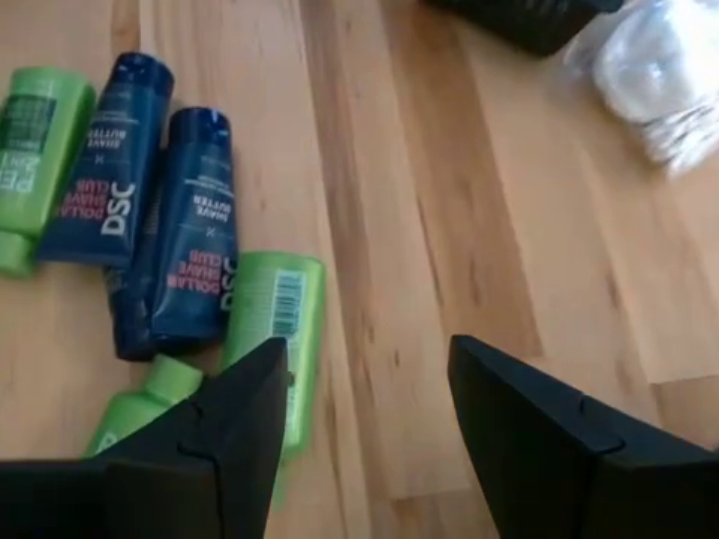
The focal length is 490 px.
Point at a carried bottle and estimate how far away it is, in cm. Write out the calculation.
Location: (135, 406)
Endpoints: (96, 429), (188, 366)
Apparent span = √((188 - 96)² + (429 - 366)²) = 112 px
Actual span ≈ 4.2 cm
Depth = focal length × actual span / apparent span = 490 × 4.2 / 112 = 18.4 cm
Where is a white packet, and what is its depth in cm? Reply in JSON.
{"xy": [691, 74], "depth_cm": 23.2}
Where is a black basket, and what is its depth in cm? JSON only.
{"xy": [538, 23], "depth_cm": 23.6}
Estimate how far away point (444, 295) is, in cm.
22.4
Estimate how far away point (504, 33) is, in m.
0.256
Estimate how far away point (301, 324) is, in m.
0.194
